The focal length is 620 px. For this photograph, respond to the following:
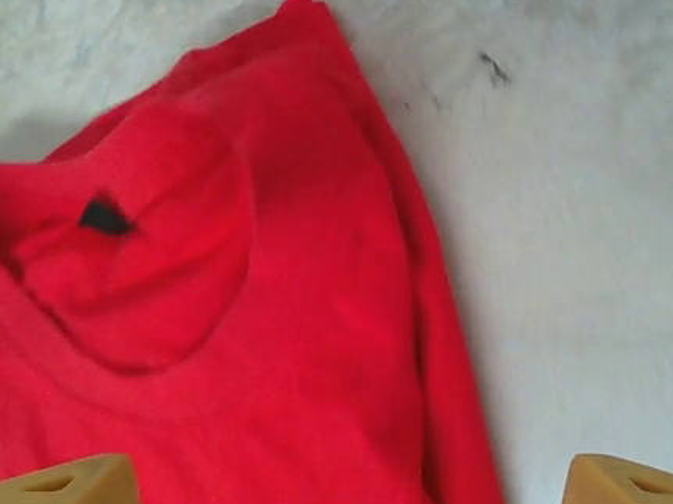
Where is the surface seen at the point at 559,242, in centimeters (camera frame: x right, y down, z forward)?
(5.6, -0.2, 15.3)

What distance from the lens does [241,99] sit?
0.152 m

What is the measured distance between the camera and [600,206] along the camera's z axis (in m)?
0.147

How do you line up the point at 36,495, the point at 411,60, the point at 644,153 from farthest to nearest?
the point at 411,60 → the point at 644,153 → the point at 36,495

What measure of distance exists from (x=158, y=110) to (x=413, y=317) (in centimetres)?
8.8

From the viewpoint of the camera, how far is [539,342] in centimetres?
15.9

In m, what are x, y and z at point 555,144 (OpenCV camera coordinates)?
(0.054, -0.027, 0.151)

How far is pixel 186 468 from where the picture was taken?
20.4cm

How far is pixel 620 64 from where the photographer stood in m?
0.141

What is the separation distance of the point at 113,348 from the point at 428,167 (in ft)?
0.409

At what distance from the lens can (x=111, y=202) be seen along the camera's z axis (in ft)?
0.655

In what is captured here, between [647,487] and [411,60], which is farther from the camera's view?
[411,60]

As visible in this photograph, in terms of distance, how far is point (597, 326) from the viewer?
0.151 metres

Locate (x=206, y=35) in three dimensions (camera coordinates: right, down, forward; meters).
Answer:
(-0.042, -0.070, 0.200)

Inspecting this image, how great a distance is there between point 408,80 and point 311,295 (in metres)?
0.064

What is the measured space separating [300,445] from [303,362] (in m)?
0.027

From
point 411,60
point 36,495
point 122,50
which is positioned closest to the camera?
point 36,495

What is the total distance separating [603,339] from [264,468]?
105 mm

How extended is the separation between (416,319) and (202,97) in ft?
0.261

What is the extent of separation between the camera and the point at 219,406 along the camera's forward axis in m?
0.187

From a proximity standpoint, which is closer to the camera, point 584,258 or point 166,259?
point 584,258

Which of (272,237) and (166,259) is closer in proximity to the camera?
(272,237)

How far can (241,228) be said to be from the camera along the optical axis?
0.174 metres
